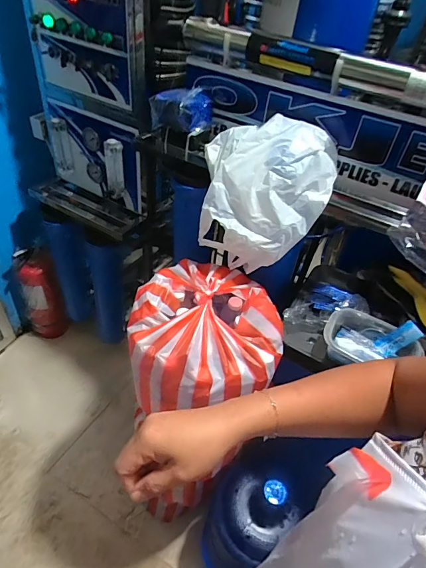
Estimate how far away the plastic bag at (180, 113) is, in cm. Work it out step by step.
Opposite edges: (150, 110), (212, 110)
Real size: about 14.0 cm
Apparent size = 212 - 150 = 62 px
Focal length: about 380 px
Distance = focal length * real size / apparent size = 380 * 14.0 / 62 = 85.8 cm
